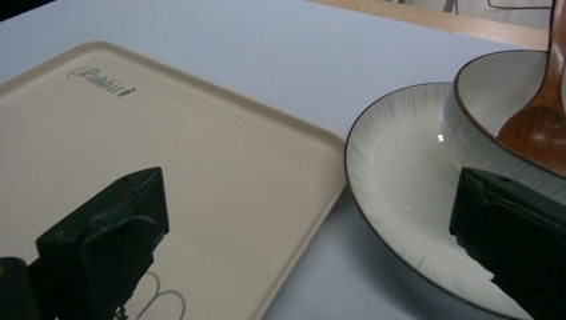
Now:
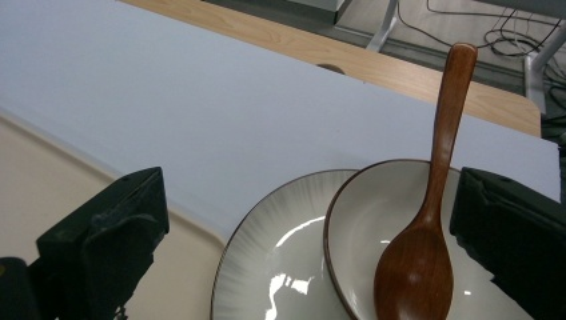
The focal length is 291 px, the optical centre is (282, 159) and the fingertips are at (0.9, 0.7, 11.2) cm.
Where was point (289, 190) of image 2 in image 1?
[396, 97]
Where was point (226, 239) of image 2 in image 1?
[344, 136]
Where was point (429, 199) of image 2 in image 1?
[548, 79]
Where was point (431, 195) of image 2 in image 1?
[550, 76]
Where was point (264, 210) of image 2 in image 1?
[376, 113]
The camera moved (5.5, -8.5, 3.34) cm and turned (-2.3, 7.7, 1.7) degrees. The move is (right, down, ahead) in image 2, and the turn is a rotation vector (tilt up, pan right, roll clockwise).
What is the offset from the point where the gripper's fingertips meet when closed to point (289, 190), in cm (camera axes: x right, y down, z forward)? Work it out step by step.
Match in image 1: (396, 97)
Lens distortion: small
With the camera's turn undone = (396, 97) rotated by (2.3, -7.7, -1.7) degrees = (352, 85)
Parallax in y = 85 − 190 = -105 px
Pixels from centre = 85 − 159 = -74 px
Depth = (focal length × move down − pixels from centre × move ahead) ÷ parallax = (291 × (-8.5) − (-74) × 3.34) ÷ (-105) = (-2473.5 − (-247.16)) ÷ (-105) = -2226.34 ÷ (-105) = 21.2 cm
Right of the camera = (x − centre x) × depth ÷ focal length = (289 − 282) × 21.2 ÷ 291 = 0.5 cm
Down from the camera = (y − centre y) × depth ÷ focal length = (190 − 159) × 21.2 ÷ 291 = 2.3 cm
Offset = (right, down, depth) − fingertips = (0.5, 2.3, 21.2) − (0.9, 0.7, 11.2) = (-0.4, 1.6, 10.0) cm
Between the fingers? no
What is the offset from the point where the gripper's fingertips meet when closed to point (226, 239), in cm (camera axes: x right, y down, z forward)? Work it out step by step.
Match in image 1: (344, 136)
Lens distortion: small
With the camera's turn undone = (344, 136) rotated by (2.3, -7.7, -1.7) degrees = (303, 124)
Parallax in y = 124 − 239 = -115 px
Pixels from centre = 124 − 159 = -35 px
Depth = (focal length × move down − pixels from centre × move ahead) ÷ parallax = (291 × (-8.5) − (-35) × 3.34) ÷ (-115) = (-2473.5 − (-116.9)) ÷ (-115) = -2356.6 ÷ (-115) = 20.5 cm
Right of the camera = (x − centre x) × depth ÷ focal length = (226 − 282) × 20.5 ÷ 291 = -3.9 cm
Down from the camera = (y − centre y) × depth ÷ focal length = (239 − 159) × 20.5 ÷ 291 = 5.6 cm
Offset = (right, down, depth) − fingertips = (-3.9, 5.6, 20.5) − (0.9, 0.7, 11.2) = (-4.8, 4.9, 9.3) cm
Between the fingers? no
